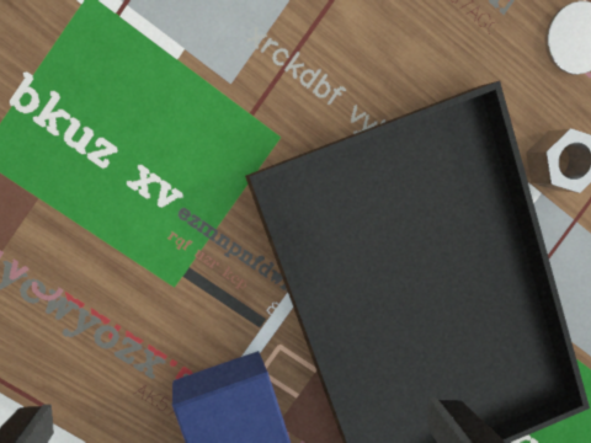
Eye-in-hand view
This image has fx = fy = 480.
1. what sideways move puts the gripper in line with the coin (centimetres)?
12 cm right
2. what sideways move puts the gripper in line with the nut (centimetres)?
12 cm right
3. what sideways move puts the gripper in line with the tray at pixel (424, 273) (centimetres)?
7 cm right
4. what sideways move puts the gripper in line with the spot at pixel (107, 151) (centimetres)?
4 cm left
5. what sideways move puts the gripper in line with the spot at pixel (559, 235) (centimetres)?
12 cm right
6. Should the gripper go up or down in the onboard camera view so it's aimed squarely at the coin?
up
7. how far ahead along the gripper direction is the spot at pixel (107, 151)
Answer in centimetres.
7 cm
